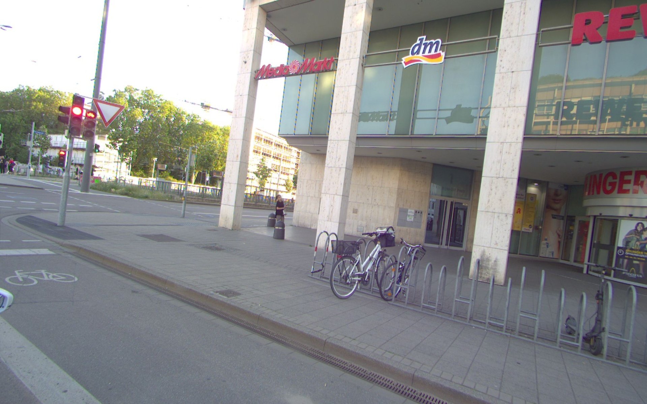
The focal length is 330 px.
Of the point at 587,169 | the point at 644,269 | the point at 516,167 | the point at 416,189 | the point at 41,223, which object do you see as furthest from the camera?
the point at 416,189

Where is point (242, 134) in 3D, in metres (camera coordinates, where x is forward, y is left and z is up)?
(14.00, 3.45, 3.11)

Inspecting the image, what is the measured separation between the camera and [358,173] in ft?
58.4

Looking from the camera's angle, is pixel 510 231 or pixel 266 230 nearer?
pixel 510 231

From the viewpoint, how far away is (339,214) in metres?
11.4

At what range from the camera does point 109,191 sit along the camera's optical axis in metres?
27.4

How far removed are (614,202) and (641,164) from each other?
1.66 metres

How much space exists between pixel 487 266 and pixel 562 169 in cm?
828

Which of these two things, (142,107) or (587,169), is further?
(142,107)

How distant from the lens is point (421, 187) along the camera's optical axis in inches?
667

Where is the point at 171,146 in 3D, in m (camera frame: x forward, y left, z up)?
(79.35, 36.61, 14.81)

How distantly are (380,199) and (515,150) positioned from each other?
345 inches

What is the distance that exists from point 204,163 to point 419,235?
29.1m

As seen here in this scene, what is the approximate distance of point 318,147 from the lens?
16.7 meters

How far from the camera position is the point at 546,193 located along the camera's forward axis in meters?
19.9

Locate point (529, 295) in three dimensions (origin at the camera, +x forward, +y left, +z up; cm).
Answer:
(794, -490, -195)

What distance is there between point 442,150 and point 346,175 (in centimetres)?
479

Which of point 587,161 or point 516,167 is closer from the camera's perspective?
point 516,167

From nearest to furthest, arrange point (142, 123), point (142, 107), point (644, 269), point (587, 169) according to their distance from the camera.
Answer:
point (644, 269) → point (587, 169) → point (142, 123) → point (142, 107)

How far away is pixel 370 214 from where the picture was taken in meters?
17.4

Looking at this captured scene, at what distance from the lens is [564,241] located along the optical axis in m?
18.3

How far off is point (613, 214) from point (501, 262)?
24.9 feet

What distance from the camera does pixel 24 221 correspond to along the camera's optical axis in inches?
382
